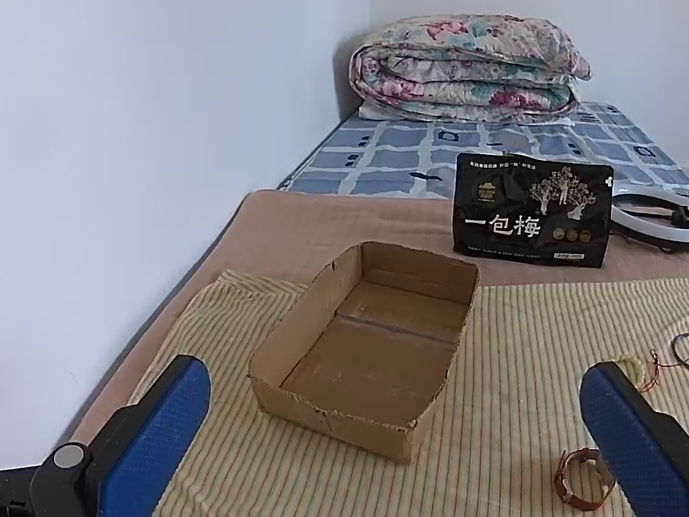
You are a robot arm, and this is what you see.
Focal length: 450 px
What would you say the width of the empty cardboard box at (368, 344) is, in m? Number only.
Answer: 0.183
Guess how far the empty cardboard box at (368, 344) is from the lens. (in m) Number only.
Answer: 0.499
